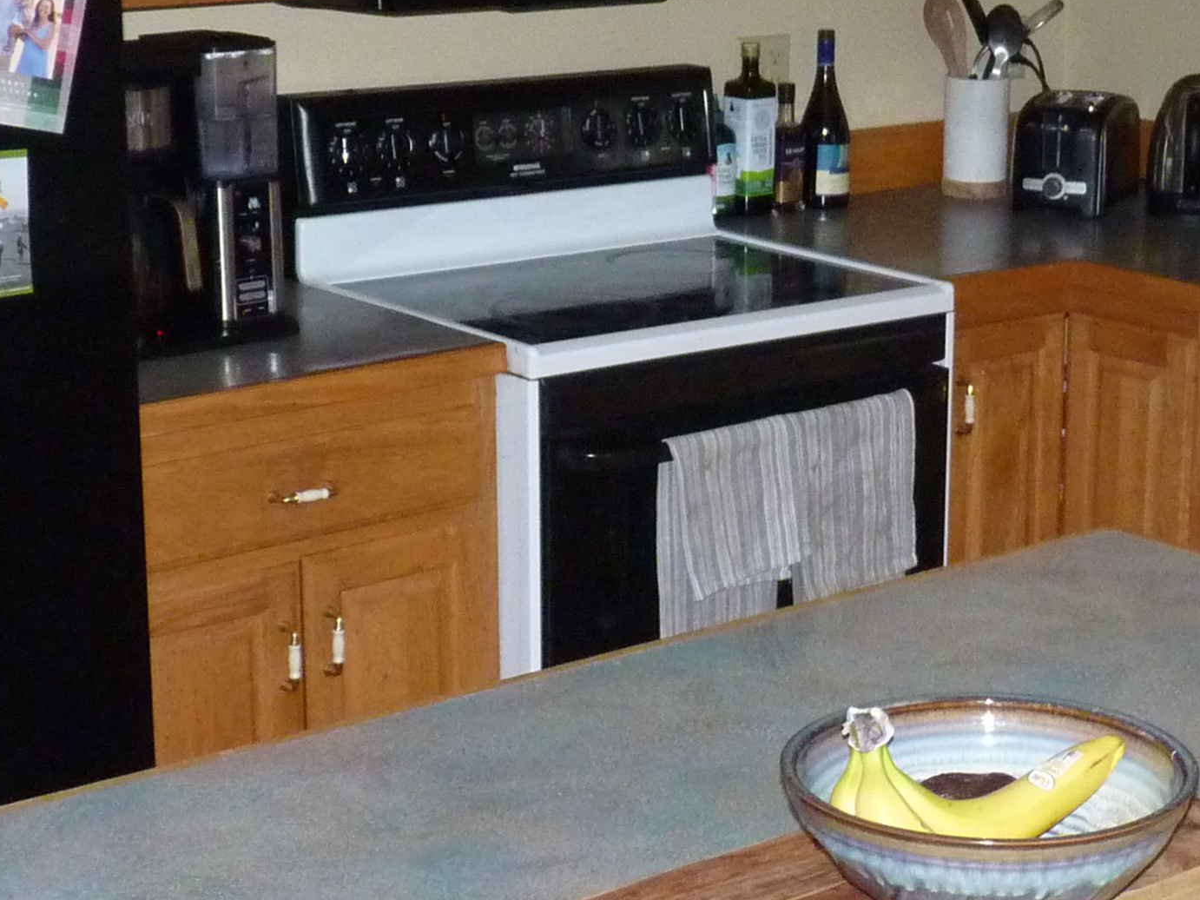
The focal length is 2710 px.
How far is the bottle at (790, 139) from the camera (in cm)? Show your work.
Edge pixels: (791, 83), (790, 210)
True size ≈ 21.3 cm
Apparent size = sqrt((791 - 790)^2 + (210 - 83)^2) = 127 px
Depth = focal length * true size / apparent size = 2710 * 21.3 / 127 = 454.5 cm
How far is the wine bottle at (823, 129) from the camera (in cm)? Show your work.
Edge pixels: (822, 29), (827, 208)
True size ≈ 30.4 cm
Apparent size = sqrt((827 - 822)^2 + (208 - 29)^2) = 179 px
Depth = focal length * true size / apparent size = 2710 * 30.4 / 179 = 460.2 cm
